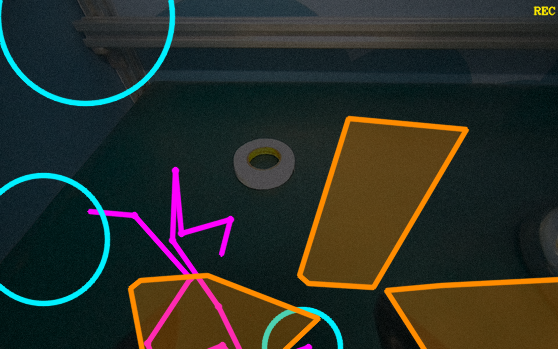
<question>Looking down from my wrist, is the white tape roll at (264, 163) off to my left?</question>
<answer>Yes.</answer>
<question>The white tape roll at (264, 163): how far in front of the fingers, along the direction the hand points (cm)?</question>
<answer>Approximately 16.9cm.</answer>
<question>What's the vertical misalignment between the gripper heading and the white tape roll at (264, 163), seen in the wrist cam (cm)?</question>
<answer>1.2cm up relative to the gripper axis.</answer>
